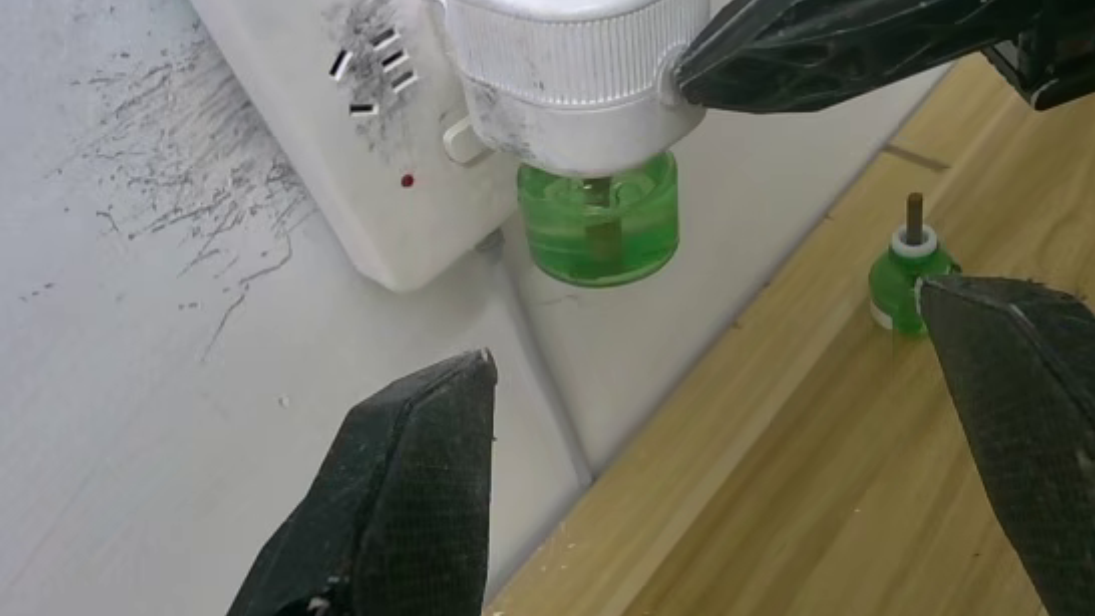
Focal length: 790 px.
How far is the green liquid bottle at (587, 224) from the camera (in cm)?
22.3
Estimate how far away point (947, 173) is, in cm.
48.4
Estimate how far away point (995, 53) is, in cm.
16.9
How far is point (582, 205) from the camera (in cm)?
20.6
